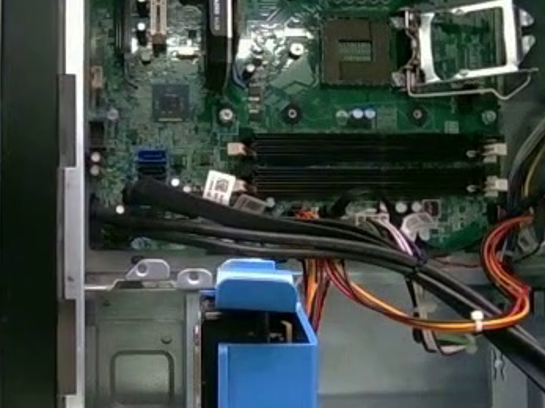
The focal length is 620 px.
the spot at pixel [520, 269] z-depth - 14 in
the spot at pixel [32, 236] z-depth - 8 in
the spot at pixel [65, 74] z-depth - 8 in
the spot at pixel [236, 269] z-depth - 5 in
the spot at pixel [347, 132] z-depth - 15 in
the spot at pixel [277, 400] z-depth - 5 in
